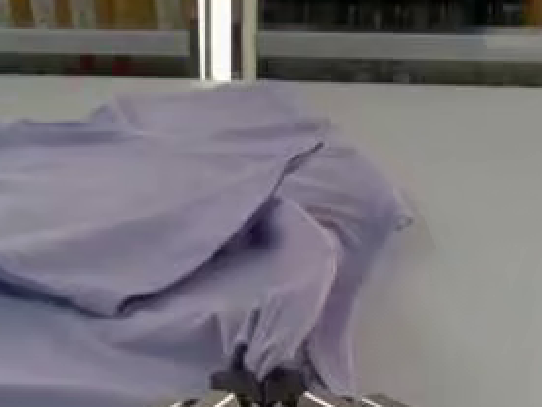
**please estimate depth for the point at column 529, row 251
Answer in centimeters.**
About 35.2 centimeters from the camera.

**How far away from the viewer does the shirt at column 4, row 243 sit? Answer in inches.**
About 12.3 inches.

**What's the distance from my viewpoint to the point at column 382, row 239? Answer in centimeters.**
35.7 centimeters.

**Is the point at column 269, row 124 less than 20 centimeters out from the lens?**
no

